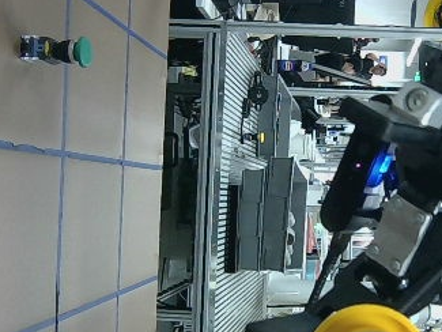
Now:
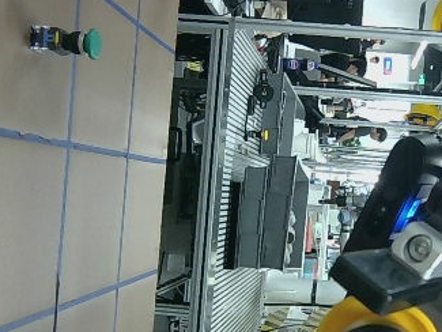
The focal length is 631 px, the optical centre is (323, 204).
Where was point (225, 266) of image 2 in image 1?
[225, 269]
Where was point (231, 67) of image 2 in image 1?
[225, 70]
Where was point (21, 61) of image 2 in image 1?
[11, 72]
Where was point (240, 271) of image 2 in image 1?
[241, 274]
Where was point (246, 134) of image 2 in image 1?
[242, 136]
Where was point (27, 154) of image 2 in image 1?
[22, 165]
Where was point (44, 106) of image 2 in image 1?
[37, 116]
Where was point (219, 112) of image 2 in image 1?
[214, 116]
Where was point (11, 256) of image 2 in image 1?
[9, 267]
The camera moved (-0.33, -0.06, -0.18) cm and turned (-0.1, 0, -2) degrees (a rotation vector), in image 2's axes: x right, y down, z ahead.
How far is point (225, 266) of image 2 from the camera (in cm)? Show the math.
Match in image 1: (225, 269)
Lens distortion: small
Without the rotation = (225, 269) rotated by (0.1, 0, 2) degrees = (223, 264)
Disparity in x = 223 - 225 = -2 px, too small to triangulate
Depth by eye ≈ 224.3 cm
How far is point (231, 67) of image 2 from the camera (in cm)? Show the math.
Match in image 1: (225, 70)
Lens distortion: small
Without the rotation = (225, 70) rotated by (0.1, 0, 2) degrees = (230, 66)
Disparity in x = 230 - 231 = -1 px, too small to triangulate
Depth by eye ≈ 204.9 cm
